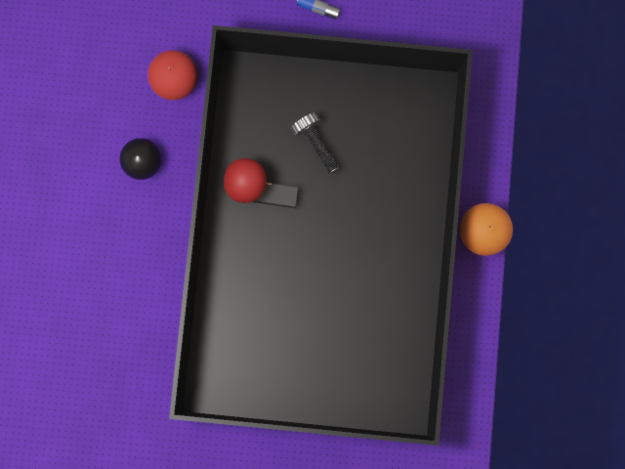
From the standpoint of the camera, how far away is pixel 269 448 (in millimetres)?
1814

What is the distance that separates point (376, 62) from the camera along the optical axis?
1.86 m

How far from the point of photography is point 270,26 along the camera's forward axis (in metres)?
1.89

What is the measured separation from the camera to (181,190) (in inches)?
73.16

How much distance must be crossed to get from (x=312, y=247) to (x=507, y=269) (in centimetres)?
99.3

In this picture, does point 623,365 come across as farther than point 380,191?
Yes

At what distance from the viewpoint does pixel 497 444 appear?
105.45 inches

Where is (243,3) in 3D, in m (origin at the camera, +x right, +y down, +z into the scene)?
(-0.113, -0.380, 1.892)

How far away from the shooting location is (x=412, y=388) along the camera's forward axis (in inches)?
71.70

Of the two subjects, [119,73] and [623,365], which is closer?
[119,73]

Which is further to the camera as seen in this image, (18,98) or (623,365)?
(623,365)

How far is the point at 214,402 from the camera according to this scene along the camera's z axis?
71.61 inches

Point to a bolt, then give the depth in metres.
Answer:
[315,140], 1.834 metres

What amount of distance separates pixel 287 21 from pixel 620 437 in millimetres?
1370

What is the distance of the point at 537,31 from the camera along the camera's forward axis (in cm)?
278.4

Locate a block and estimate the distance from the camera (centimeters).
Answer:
[279, 195], 183.3 centimeters

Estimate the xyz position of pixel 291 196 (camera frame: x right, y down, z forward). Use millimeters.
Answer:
(-33, -60, 1833)

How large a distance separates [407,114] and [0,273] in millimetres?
704

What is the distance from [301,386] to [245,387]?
88 millimetres
